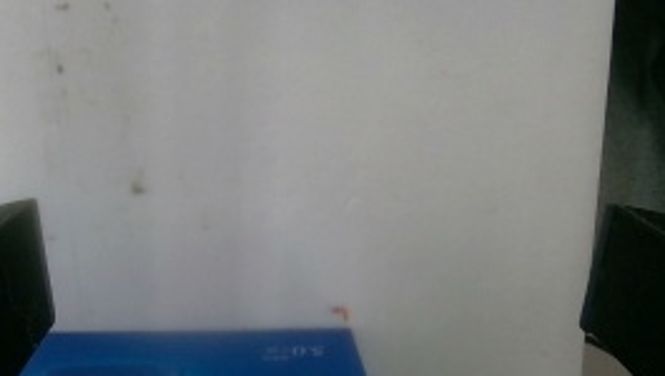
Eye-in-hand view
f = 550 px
**How far off is point <560, 33> from whoever took this picture? Roughly is fine. Tell me briefly.**
I'd say 12 inches.

**Which is closer: point <626, 171>, point <169, 38>? Tell me briefly.**
I'd say point <169, 38>.

**Compared with point <543, 324>, is point <222, 6> closer to the camera?**
yes

